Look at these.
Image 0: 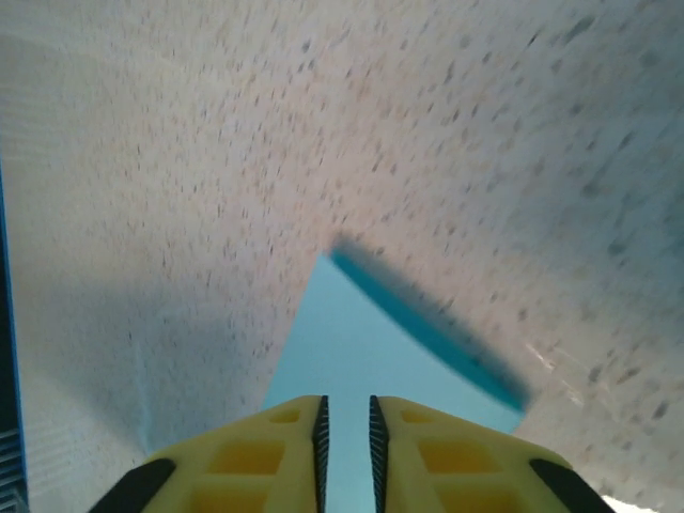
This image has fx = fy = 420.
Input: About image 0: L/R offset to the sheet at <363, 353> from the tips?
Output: Right 7 mm
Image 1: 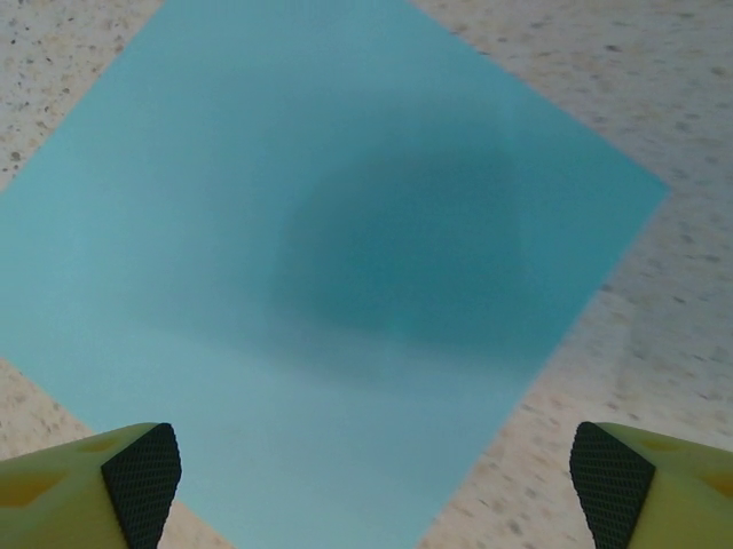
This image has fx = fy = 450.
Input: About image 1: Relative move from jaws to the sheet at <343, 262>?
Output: Left 11 mm, up 8 mm, forward 76 mm
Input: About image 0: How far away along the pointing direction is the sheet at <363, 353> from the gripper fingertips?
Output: 68 mm
